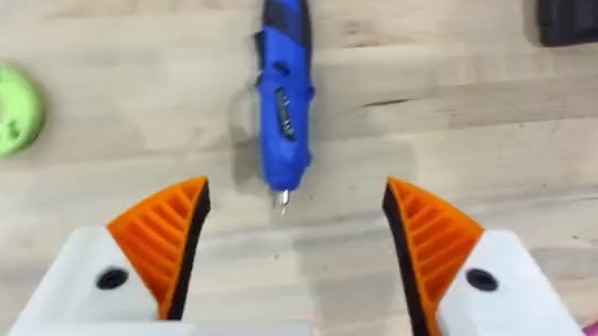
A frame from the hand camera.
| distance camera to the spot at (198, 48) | 16.5 inches |
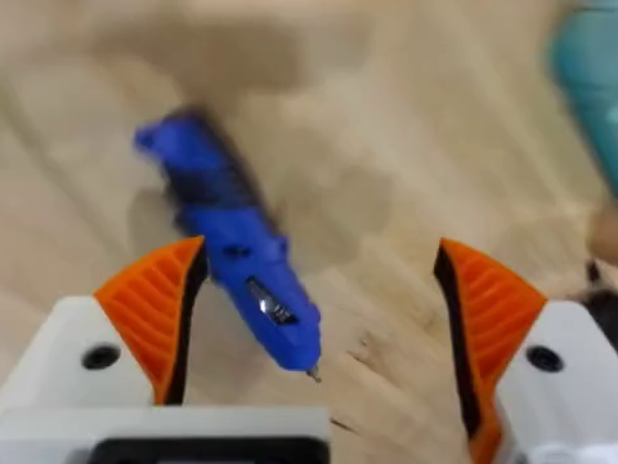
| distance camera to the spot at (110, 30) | 10.3 inches |
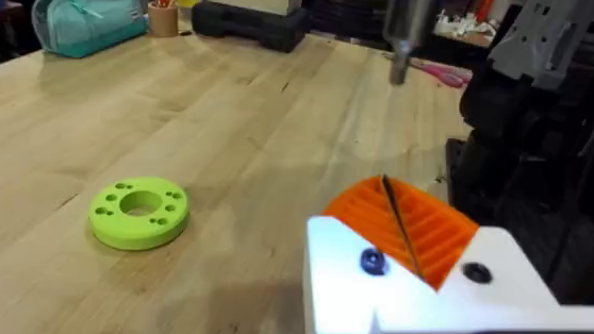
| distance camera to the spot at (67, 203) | 15.2 inches |
